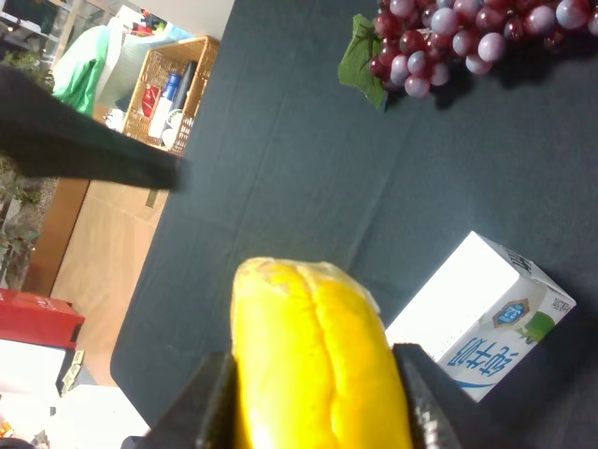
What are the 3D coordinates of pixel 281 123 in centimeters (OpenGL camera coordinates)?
(-2.1, 11.2, -62.9)

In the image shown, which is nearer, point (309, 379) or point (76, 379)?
point (309, 379)

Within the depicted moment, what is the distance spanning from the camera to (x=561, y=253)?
34.8cm

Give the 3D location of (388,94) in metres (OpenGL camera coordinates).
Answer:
(0.078, 0.117, -0.510)

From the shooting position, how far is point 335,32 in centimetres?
60.5

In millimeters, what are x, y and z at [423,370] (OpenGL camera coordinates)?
(19, -23, -90)

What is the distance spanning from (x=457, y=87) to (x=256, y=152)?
0.875 feet

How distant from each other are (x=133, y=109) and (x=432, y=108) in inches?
46.33

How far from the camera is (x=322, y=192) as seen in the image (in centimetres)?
53.9

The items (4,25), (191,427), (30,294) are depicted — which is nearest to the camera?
(191,427)

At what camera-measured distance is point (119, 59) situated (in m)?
1.524

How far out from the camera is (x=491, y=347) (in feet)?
1.067

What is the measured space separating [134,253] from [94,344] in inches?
17.75

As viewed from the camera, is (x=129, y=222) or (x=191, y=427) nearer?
(x=191, y=427)

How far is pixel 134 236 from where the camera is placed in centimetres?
262.2

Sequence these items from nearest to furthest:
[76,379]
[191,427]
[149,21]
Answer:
[191,427] → [149,21] → [76,379]

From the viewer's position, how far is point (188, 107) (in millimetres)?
1245

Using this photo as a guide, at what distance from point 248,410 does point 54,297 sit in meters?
3.336

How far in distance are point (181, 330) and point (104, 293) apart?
2174 millimetres

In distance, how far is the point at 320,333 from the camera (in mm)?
93

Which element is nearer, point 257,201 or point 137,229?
point 257,201

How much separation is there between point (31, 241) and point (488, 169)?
3040mm

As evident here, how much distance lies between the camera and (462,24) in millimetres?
400
